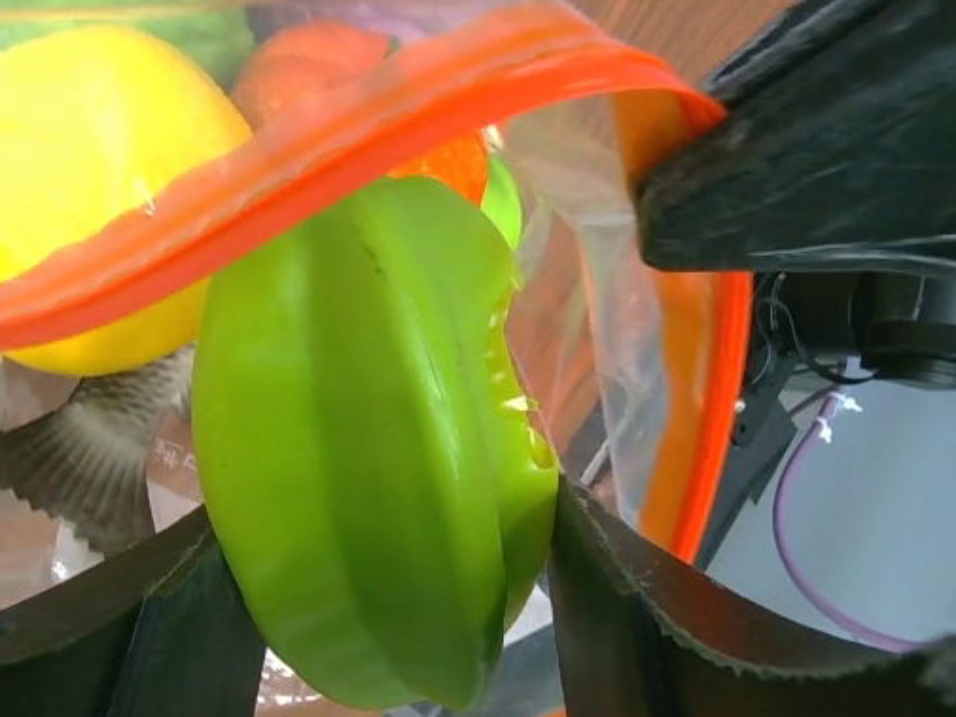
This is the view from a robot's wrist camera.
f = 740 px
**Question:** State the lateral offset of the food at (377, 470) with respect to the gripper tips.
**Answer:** Estimate: 0.002m left.

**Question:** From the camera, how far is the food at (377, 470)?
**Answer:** Its depth is about 0.096m.

